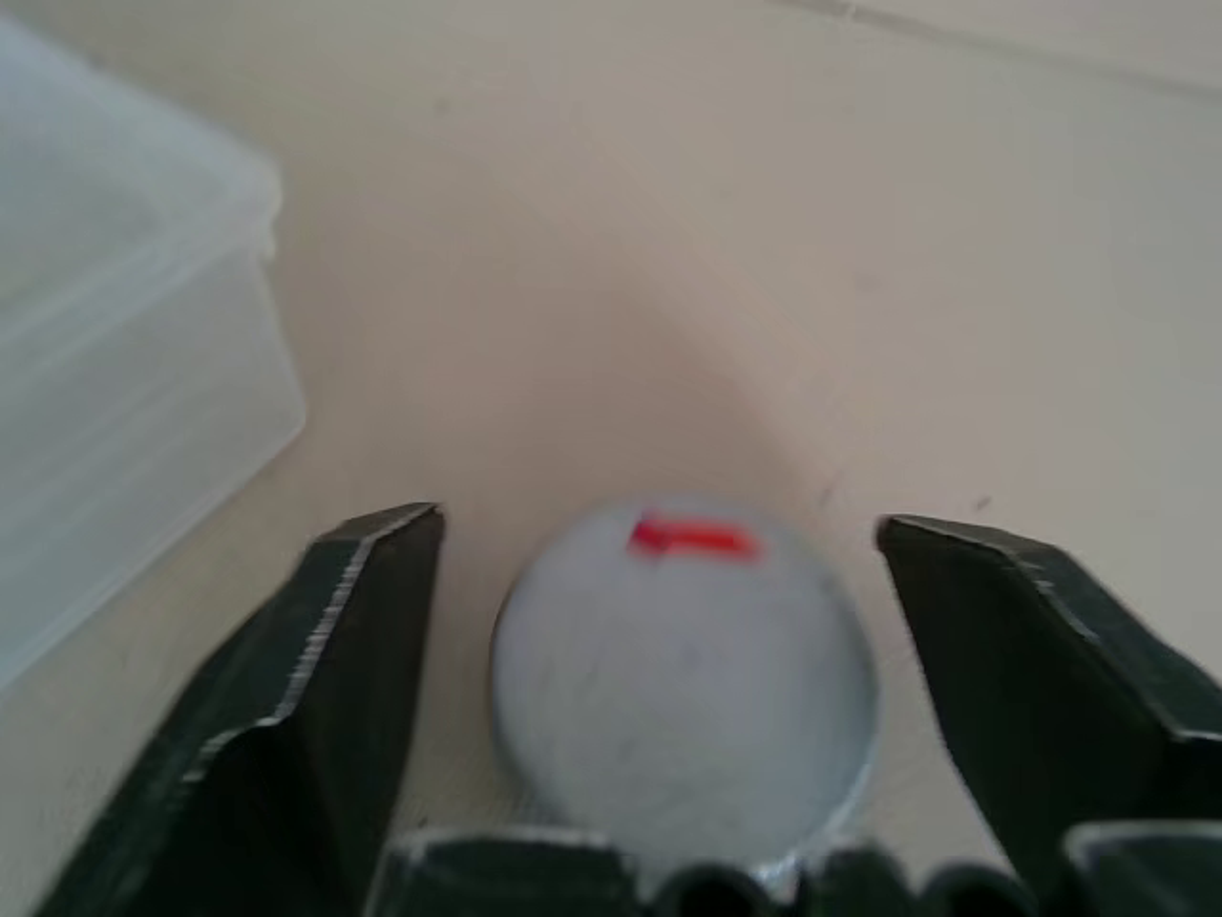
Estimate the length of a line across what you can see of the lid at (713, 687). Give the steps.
Actual size ~ 4.4 cm
Edge pixels: (491, 663), (877, 705)
Size in the image = sqrt((877 - 491)**2 + (705 - 663)**2) = 388 px
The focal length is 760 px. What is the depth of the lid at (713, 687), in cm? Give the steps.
Depth = focal length * actual size / size in the image = 760 * 4.4 / 388 = 8.6 cm
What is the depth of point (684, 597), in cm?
8.8
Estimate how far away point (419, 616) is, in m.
0.092
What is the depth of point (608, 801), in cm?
7.5
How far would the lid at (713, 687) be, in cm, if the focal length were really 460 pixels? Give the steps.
Depth = focal length * actual size / size in the image = 460 * 4.4 / 388 = 5.2 cm
